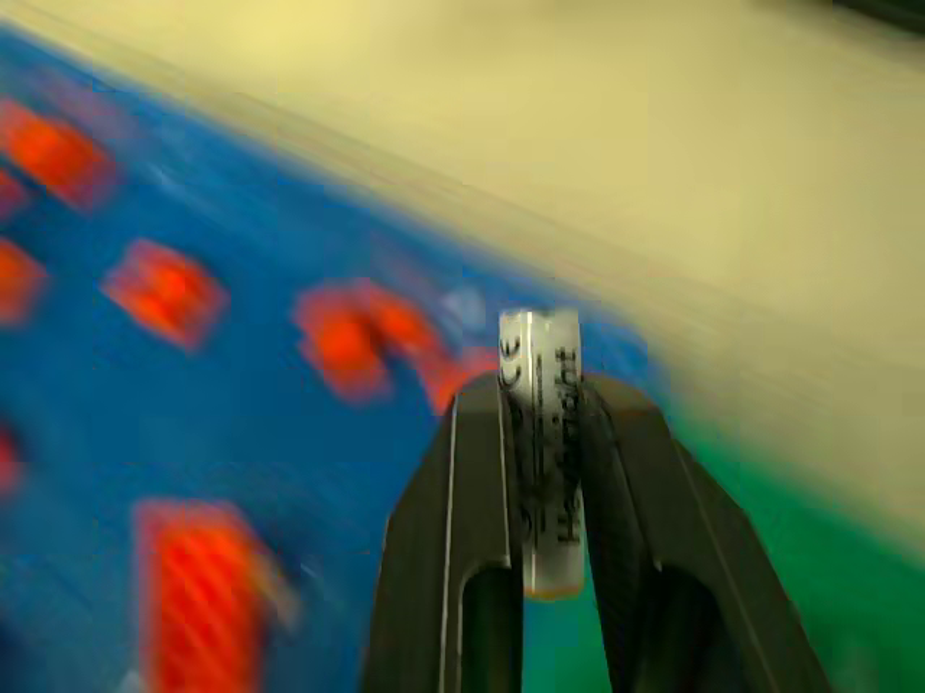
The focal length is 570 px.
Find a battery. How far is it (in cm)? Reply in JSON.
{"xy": [542, 435], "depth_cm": 8.9}
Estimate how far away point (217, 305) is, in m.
0.23
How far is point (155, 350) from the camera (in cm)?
22.8
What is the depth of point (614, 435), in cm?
7.2
